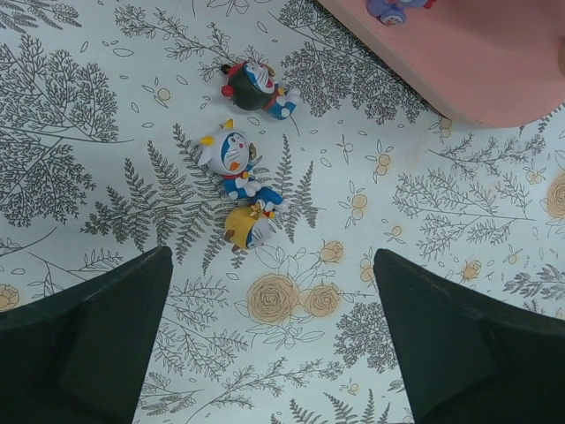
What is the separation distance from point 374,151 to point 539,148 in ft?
0.540

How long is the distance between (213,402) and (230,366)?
0.105 feet

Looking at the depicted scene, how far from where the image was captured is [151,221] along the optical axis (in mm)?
226

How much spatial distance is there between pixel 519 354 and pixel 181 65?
21.7 cm

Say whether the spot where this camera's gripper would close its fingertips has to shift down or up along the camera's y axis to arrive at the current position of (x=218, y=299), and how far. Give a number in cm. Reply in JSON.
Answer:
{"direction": "down", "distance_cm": 4.2}

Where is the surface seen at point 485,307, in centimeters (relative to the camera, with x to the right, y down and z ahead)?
(5.1, 2.3, 8.4)

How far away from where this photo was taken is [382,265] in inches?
5.56

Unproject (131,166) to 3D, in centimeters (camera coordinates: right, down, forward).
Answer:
(-9.0, -3.1, 21.6)

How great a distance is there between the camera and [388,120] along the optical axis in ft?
0.845

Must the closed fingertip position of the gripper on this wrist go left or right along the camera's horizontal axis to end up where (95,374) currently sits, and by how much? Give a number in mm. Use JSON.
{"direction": "left", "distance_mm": 46}

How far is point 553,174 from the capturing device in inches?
12.26

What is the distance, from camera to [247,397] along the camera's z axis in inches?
10.61

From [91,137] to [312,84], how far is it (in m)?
0.146

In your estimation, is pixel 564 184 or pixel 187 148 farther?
pixel 564 184

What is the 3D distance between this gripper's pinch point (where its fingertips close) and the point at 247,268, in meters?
0.104

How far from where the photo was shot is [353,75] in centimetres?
24.4

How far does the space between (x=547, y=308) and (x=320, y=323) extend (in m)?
0.246

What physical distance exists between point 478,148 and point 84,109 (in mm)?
294

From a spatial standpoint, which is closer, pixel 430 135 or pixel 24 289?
pixel 24 289

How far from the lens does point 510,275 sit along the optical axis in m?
0.320

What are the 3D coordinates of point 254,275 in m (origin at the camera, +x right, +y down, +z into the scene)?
(-0.015, 0.043, 0.252)

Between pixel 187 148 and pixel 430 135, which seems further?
pixel 430 135

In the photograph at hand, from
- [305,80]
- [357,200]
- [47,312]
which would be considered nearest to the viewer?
[47,312]

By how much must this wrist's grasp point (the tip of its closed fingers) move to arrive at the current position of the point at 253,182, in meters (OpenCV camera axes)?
(-0.013, -0.039, 0.073)

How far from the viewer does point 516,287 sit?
0.325m

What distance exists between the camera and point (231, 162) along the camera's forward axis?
205 millimetres

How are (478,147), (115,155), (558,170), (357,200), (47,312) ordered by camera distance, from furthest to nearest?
(558,170) > (478,147) > (357,200) > (115,155) > (47,312)
